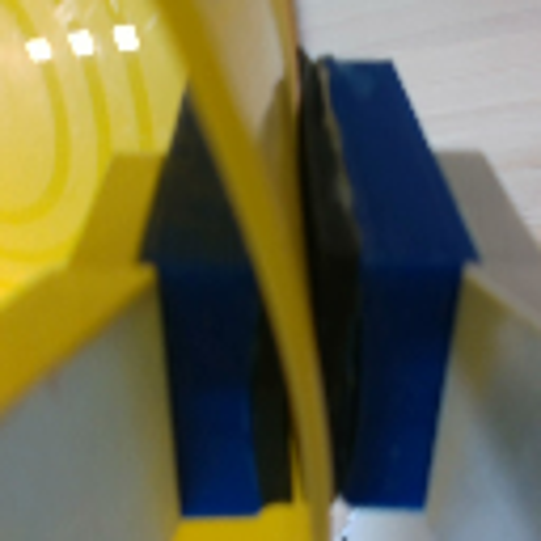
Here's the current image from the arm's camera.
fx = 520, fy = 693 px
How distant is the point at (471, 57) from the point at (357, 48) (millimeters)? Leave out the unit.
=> 75
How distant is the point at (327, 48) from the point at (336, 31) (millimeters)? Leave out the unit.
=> 10
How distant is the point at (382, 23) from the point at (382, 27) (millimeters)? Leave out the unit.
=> 2
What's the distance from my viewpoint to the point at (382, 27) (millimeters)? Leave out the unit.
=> 348
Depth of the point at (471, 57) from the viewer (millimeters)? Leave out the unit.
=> 349
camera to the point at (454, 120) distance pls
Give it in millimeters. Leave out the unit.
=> 365
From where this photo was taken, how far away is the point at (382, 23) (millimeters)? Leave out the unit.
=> 347
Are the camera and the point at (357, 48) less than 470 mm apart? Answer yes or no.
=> Yes.
